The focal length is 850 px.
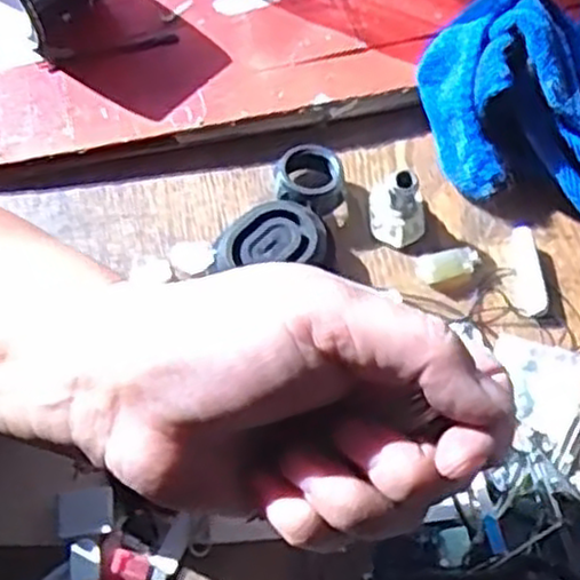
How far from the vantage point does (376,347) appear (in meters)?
0.210

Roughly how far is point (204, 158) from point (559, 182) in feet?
0.468

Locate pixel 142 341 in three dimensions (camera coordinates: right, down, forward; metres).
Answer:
(-0.038, 0.013, 0.220)

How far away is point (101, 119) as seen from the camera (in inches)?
13.77

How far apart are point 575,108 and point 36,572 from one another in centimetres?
25.9

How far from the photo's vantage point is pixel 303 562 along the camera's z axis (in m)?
0.291

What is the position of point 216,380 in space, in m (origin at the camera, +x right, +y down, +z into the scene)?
(-0.018, 0.022, 0.208)

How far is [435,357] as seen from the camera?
0.210 m

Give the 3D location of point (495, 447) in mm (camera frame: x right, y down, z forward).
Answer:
(53, 41, 217)

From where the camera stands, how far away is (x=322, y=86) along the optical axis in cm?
35.7

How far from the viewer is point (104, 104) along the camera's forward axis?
35.0 centimetres

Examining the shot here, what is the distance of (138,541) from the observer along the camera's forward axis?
0.291m

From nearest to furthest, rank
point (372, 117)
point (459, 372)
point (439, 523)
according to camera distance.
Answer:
point (459, 372) < point (439, 523) < point (372, 117)

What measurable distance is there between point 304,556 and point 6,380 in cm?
12.2

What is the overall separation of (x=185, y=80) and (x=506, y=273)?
151 mm

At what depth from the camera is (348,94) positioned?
35.3 centimetres

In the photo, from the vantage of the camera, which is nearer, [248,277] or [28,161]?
[248,277]

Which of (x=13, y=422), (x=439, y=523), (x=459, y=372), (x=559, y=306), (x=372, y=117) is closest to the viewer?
(x=459, y=372)

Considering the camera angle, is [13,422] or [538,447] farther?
[538,447]

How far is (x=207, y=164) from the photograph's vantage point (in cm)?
35.5

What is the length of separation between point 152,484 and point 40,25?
207mm

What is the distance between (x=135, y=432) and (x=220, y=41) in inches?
8.21

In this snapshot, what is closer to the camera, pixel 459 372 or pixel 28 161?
pixel 459 372
